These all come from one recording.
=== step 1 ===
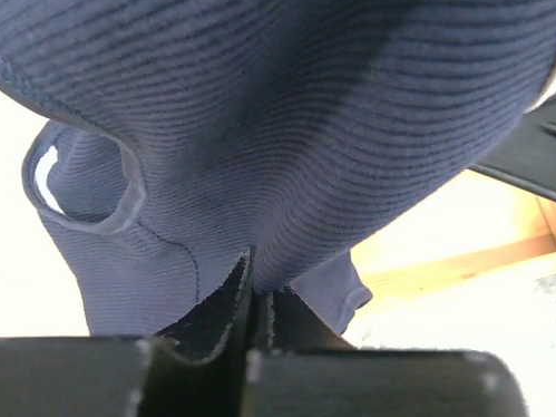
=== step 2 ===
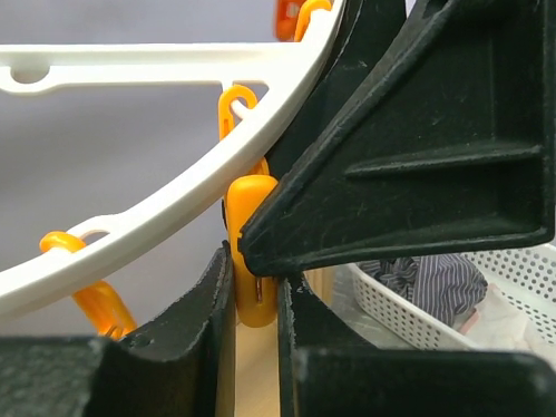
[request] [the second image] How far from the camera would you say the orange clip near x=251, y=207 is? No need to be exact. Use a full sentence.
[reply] The orange clip near x=251, y=207 appears at a camera distance of 12 centimeters.
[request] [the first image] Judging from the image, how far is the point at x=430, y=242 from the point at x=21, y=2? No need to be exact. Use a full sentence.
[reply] The segment joining the point at x=430, y=242 and the point at x=21, y=2 has a length of 36 centimeters.
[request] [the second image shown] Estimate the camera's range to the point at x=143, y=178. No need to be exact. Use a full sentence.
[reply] Measured from the camera, the point at x=143, y=178 is 49 centimeters away.
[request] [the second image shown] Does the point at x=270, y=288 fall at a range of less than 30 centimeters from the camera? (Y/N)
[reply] Y.
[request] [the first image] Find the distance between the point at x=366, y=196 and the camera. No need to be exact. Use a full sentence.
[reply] In camera coordinates, the point at x=366, y=196 has a depth of 9 centimeters.
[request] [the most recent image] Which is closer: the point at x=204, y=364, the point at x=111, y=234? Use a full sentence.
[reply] Between the point at x=204, y=364 and the point at x=111, y=234, the one that comes first in depth is the point at x=204, y=364.
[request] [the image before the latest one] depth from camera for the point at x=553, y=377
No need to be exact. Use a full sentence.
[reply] The depth of the point at x=553, y=377 is 38 centimeters.
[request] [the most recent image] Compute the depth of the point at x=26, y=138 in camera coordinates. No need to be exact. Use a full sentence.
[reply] Relative to the camera, the point at x=26, y=138 sits at a depth of 37 centimeters.
